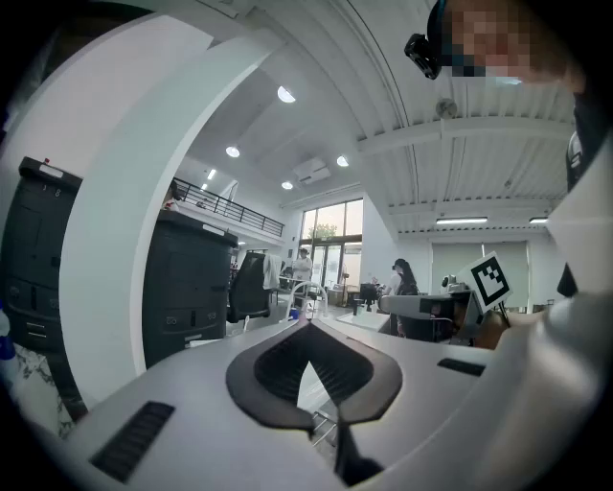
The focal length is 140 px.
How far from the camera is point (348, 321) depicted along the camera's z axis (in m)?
1.25

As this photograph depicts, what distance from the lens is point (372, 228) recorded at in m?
4.95

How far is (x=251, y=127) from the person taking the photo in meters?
3.79

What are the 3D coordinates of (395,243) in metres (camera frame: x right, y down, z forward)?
(2.973, -0.113, 4.425)

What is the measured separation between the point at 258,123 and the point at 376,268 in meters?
6.12

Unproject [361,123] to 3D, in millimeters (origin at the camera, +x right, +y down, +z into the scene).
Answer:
(647, -1455, 1340)

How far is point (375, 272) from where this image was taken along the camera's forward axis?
177.16 inches

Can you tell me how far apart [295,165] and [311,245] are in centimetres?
345.5

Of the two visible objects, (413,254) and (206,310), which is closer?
(206,310)

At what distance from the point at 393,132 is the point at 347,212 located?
466.5 centimetres

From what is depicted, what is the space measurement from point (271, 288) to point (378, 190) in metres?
2.41

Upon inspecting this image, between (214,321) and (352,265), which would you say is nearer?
(214,321)

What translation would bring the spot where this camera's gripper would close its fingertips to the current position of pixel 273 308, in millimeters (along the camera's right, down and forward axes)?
(-806, 1435, 3164)

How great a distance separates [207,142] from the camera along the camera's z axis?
412.4 cm

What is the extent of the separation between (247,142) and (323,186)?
3.56 metres

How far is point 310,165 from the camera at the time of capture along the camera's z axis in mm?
5183

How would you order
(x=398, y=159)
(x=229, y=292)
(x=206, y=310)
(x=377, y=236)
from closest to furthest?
(x=206, y=310), (x=229, y=292), (x=398, y=159), (x=377, y=236)

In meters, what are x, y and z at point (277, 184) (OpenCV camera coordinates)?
(-1.495, -3.151, 6.946)

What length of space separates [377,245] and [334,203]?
2773 mm

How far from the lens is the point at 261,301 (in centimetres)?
128.9

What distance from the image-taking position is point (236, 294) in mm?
1084

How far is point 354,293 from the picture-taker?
461.8cm

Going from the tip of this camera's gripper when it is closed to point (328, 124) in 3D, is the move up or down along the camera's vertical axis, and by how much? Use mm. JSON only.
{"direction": "up", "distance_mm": 1362}

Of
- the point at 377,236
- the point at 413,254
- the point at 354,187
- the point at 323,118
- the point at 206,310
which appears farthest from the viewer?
the point at 354,187

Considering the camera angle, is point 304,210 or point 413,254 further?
point 304,210

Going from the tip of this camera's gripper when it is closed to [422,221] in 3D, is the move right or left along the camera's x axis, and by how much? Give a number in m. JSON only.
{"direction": "right", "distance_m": 3.185}

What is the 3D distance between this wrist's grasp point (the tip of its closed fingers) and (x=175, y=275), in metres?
0.72
